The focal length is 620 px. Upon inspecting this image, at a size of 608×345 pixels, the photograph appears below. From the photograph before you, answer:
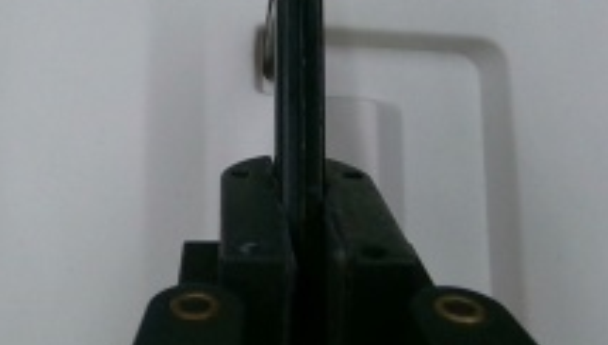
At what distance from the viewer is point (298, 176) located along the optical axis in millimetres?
99

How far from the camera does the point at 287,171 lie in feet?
0.331

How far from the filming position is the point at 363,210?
0.093m

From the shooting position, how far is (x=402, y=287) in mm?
80

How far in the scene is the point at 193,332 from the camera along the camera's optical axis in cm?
6.9

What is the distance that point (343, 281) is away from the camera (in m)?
0.080

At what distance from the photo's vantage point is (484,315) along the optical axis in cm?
7.5

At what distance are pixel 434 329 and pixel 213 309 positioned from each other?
0.083 feet

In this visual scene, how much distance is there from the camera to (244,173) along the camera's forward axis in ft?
0.389

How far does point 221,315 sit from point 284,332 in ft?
0.043

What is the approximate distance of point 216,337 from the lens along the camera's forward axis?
0.068m

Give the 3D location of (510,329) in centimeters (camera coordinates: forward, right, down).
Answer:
(7.3, 2.3, 1.8)

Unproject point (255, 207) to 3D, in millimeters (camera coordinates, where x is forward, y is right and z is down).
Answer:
(95, -8, 5)

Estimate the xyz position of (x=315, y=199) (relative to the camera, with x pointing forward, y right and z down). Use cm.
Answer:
(9.8, 0.1, 0.4)
